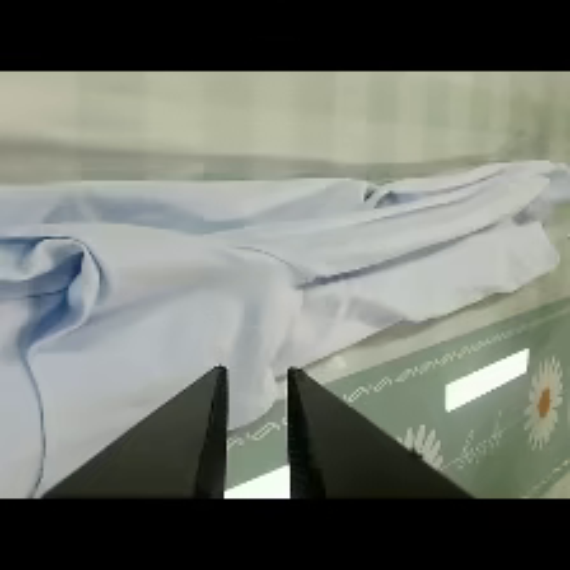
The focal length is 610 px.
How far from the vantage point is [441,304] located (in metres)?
0.569

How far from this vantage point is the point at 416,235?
52.4 cm

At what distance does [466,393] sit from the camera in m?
0.631

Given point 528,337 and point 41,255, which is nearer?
point 41,255

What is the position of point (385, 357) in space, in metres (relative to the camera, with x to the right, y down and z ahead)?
(0.101, 0.053, 0.516)

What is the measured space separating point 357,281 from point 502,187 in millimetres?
250

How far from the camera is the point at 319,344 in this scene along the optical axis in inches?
17.73

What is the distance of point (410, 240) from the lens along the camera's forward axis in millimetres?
520

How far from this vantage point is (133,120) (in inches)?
12.56

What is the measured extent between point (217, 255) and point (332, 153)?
0.125 metres

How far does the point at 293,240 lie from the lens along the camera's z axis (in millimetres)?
417

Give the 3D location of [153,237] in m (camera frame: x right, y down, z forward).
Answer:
(-0.062, -0.032, 0.338)

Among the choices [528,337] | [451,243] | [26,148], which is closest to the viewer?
[26,148]

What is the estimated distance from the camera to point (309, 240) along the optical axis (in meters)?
0.429

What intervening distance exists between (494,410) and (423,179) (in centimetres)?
30.7

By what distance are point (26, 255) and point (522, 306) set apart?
581mm

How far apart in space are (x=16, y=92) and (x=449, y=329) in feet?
1.449

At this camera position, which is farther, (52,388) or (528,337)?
(528,337)

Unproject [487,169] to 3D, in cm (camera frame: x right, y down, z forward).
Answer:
(21.6, -12.3, 59.7)

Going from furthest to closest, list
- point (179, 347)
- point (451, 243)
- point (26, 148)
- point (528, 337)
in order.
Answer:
point (528, 337) → point (451, 243) → point (179, 347) → point (26, 148)

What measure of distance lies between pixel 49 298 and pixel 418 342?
0.352 meters

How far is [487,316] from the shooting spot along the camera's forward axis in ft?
2.104

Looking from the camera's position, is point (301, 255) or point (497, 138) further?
point (497, 138)
